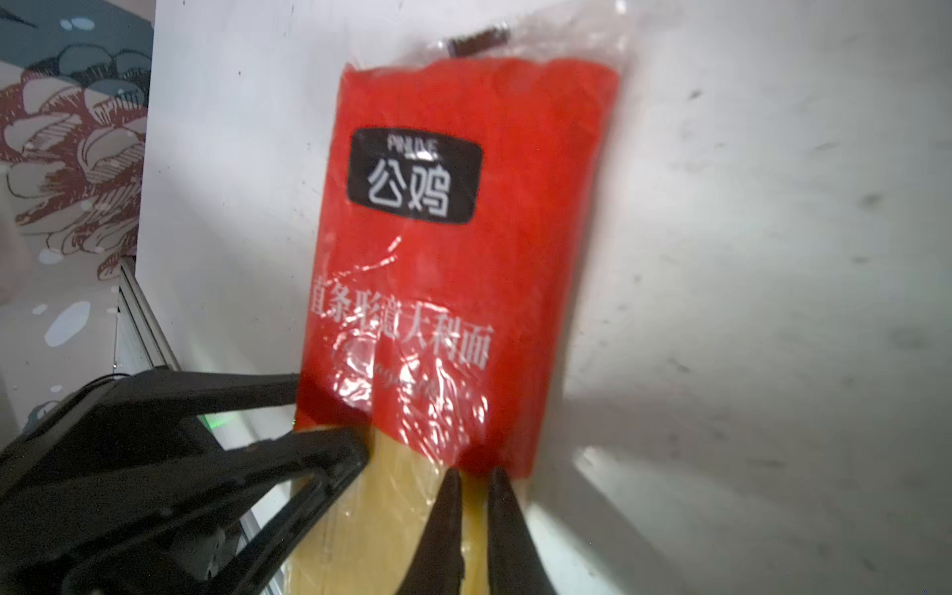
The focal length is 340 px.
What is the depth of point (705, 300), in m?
0.08
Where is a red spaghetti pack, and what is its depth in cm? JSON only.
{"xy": [467, 139], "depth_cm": 8.6}
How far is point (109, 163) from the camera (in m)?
0.40
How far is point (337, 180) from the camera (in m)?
0.10
